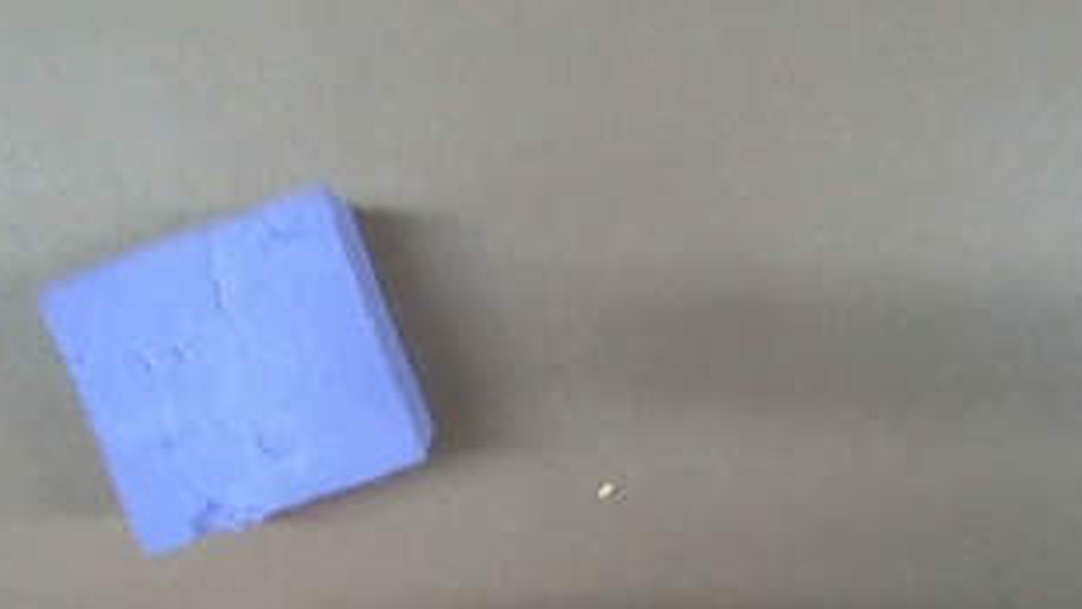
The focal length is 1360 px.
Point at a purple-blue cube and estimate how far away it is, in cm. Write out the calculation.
Pixel: (236, 358)
Edges: (187, 237), (290, 505)
Size in the image = √((290 - 187)² + (505 - 237)²) = 287 px
Physical size ≈ 5.7 cm
Distance = focal length × physical size / size in the image = 1360 × 5.7 / 287 = 27.0 cm
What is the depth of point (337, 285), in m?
0.27
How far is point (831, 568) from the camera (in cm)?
34.4
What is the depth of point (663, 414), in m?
0.34
